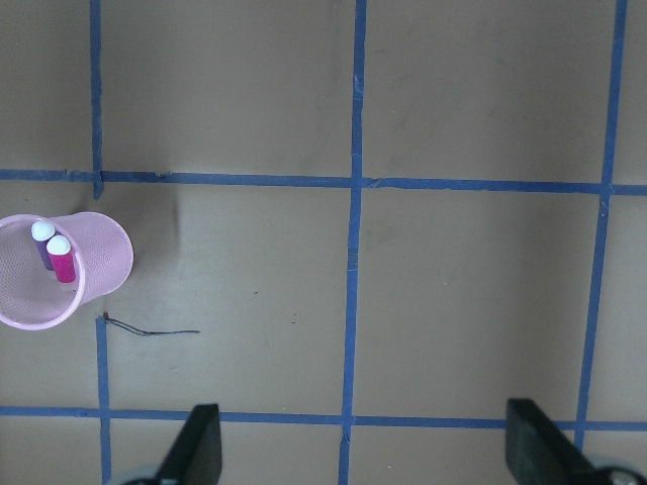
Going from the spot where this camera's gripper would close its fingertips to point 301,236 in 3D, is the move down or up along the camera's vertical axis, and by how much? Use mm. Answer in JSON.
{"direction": "up", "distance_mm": 65}

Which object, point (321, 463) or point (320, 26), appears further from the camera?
point (321, 463)

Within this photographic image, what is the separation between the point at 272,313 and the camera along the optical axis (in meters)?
0.461

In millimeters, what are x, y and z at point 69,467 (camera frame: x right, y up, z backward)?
(-263, -229, -481)

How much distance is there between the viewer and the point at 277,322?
462 mm

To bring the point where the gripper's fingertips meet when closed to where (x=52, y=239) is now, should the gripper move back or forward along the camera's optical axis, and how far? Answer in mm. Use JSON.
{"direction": "forward", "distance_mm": 177}

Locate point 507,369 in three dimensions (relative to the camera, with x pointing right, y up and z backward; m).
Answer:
(0.182, -0.124, -0.468)

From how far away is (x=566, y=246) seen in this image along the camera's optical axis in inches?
17.77

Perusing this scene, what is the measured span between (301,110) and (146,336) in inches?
10.51

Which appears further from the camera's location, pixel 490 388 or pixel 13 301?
pixel 490 388

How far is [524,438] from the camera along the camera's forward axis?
0.433ft

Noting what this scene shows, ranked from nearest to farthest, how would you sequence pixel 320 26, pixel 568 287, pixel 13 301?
1. pixel 13 301
2. pixel 320 26
3. pixel 568 287

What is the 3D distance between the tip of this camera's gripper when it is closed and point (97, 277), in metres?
0.297

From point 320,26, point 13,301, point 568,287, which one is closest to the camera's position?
point 13,301

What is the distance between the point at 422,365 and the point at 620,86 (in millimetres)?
321

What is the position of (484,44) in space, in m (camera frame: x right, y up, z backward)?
(0.145, 0.182, -0.427)

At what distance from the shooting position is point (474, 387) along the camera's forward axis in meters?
0.471

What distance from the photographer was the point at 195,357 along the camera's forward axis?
46.6 cm

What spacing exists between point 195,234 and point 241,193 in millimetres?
60

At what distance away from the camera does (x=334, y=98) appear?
0.434 metres

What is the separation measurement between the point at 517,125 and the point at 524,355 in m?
0.223

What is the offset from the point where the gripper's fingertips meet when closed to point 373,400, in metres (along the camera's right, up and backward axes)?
(0.037, -0.099, -0.312)

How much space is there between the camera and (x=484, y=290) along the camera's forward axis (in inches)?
18.01

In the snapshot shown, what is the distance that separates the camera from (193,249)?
453 mm

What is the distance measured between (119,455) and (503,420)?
0.392 meters

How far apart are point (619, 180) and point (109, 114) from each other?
48.2 cm

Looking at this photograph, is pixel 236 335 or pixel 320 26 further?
pixel 236 335
